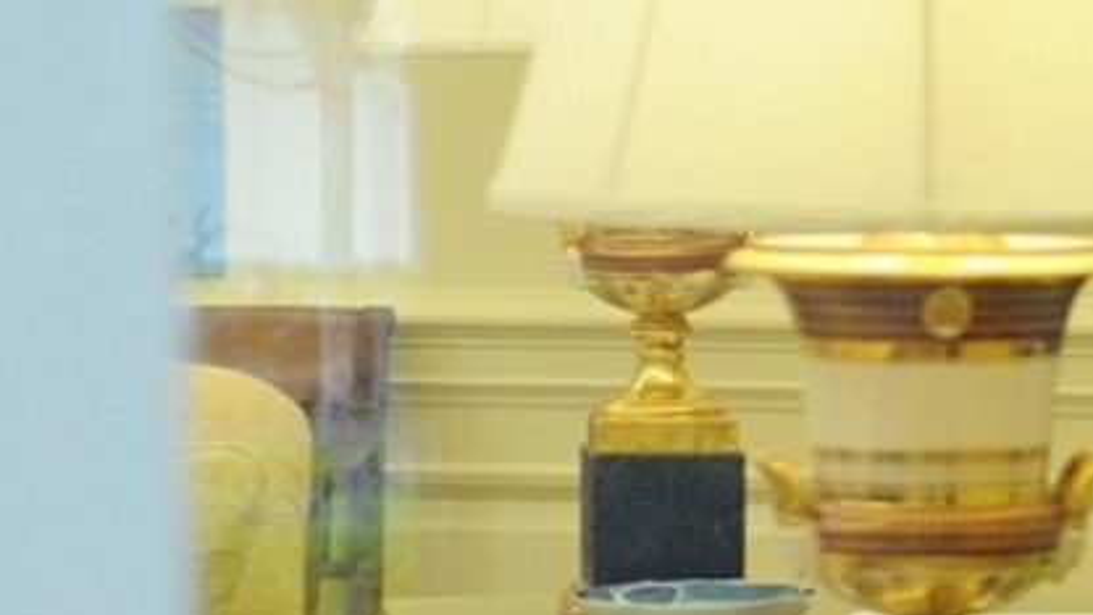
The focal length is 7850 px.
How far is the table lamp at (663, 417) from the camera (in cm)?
583.1
